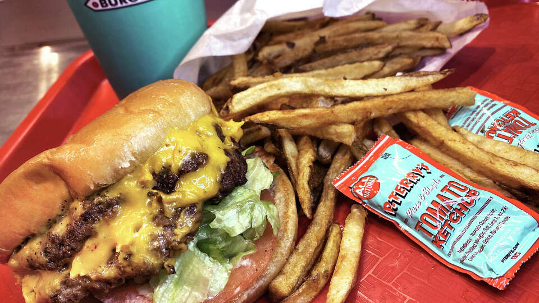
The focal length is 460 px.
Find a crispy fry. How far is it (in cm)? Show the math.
Pixel: (366, 108)
Endpoints: (245, 119), (474, 94)
Size in pixels = sqrt((474 - 245)^2 + (119 - 94)^2) = 230 px
Physical size ≈ 10.7 cm
Depth = focal length * physical size / size in pixels = 460 * 10.7 / 230 = 21.4 cm
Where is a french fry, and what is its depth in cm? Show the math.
Pixel: (326, 88)
Endpoints: (225, 105), (451, 73)
Size in pixels = sqrt((451 - 225)^2 + (105 - 73)^2) = 228 px
Physical size ≈ 10.8 cm
Depth = focal length * physical size / size in pixels = 460 * 10.8 / 228 = 21.8 cm
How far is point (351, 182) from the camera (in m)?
0.213
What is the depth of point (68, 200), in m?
0.177
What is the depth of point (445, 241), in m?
0.191
